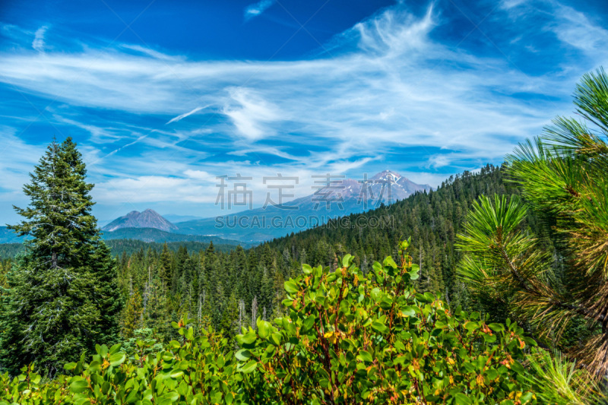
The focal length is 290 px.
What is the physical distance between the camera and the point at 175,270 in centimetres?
7694

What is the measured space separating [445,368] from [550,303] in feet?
6.03

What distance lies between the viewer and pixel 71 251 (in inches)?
560

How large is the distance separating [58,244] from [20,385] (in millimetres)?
14164

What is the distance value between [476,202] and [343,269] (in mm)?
2404

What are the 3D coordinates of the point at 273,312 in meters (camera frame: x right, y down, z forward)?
(-5.39, 19.77, 52.00)

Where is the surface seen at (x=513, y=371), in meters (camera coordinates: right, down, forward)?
(1.39, 1.12, 1.93)

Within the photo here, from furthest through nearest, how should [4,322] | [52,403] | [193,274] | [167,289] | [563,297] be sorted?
[193,274]
[167,289]
[4,322]
[563,297]
[52,403]

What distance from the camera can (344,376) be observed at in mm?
1649

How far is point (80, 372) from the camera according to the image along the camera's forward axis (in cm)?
162

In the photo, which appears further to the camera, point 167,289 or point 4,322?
point 167,289

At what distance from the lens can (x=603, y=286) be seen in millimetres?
2525

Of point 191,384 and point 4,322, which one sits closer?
point 191,384

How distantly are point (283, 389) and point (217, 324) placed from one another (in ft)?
174

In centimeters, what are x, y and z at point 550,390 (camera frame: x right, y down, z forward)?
(172, 131, 202)

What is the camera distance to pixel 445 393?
1627mm

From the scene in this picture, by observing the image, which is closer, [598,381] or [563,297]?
[598,381]

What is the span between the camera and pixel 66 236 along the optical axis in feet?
46.5

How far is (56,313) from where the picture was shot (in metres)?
13.1

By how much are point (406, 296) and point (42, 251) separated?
1780cm

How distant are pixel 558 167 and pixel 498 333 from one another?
5.77ft

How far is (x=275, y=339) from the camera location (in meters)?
1.62

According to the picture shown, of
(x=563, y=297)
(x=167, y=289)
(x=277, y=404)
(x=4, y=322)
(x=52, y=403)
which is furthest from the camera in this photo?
(x=167, y=289)
